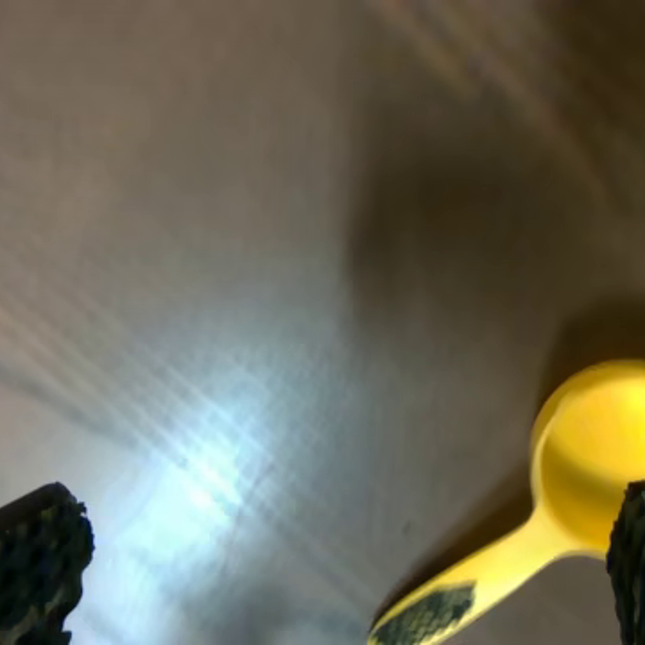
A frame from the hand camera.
Distance from the end of the fingers to the yellow scoop at 633,423, please. Use mm. Reply in plain English.
The gap between the jaw tips and the yellow scoop at 633,423 is about 153 mm.

